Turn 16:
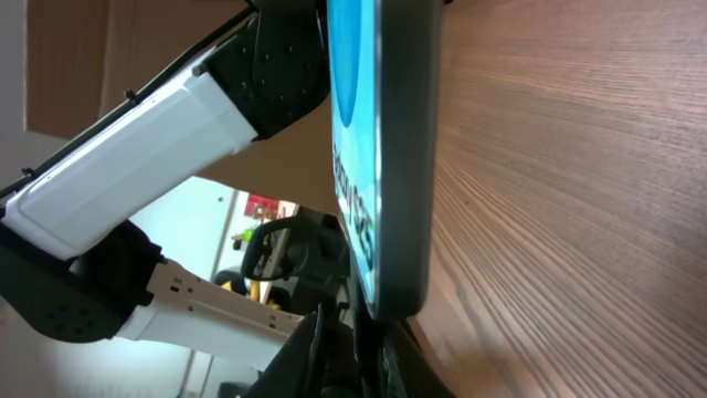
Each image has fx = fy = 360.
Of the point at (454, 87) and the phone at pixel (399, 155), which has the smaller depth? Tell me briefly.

The phone at pixel (399, 155) is in front.

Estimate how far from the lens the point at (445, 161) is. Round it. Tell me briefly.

About 54 centimeters.

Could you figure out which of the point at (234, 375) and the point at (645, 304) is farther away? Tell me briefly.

Probably the point at (234, 375).

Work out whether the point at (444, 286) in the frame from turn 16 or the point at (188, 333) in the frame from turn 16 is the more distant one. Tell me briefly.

The point at (444, 286) in the frame from turn 16 sits farther back.

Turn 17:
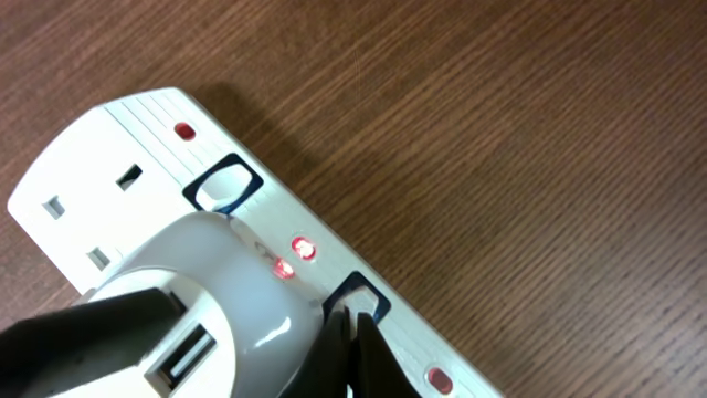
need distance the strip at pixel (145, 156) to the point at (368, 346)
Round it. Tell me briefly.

About 9 centimeters, straight-line.

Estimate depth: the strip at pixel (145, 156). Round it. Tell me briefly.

Depth: 11 centimeters.

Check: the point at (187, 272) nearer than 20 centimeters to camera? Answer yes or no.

Yes

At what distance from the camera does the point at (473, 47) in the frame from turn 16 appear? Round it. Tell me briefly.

About 55 centimeters from the camera.

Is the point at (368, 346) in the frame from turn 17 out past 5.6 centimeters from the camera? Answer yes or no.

Yes

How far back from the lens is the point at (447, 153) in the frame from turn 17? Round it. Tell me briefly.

It's 13 centimeters away.

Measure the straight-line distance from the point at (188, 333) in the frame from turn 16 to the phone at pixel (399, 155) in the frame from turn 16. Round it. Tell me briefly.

About 35 centimeters apart.

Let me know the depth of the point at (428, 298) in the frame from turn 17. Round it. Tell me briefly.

It's 13 centimeters away.

